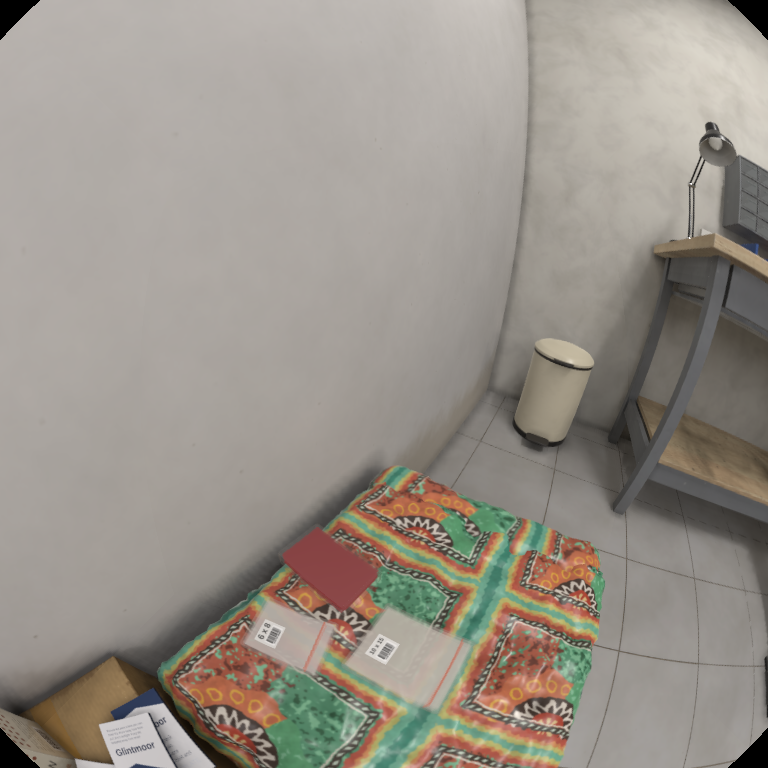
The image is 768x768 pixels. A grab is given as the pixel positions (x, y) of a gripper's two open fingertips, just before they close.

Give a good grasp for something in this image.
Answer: [[253, 627], [291, 645]]

